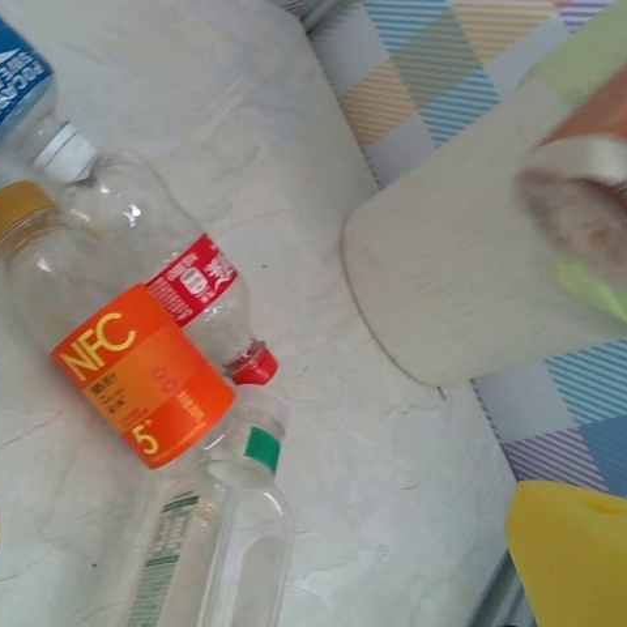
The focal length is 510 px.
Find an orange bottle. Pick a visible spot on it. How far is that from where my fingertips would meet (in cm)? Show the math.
Where the fingertips would meet: at (250, 509), depth ≈ 9.3 cm
Orange bottle: at (143, 378), depth ≈ 23.0 cm
Ahead = object depth - fingertip depth = 23.0 - 9.3 = 13.7 cm
Right of the fingertips ≈ -4.7 cm
Down from the fingertips ≈ -0.7 cm
Total distance = sqrt(ahead^2 + right^2 + down^2) = sqrt(13.7^2 + (-4.7)^2 + (-0.7)^2) = 14.5 cm
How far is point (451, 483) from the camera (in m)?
0.492
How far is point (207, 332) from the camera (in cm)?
28.5
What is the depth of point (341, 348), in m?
0.454
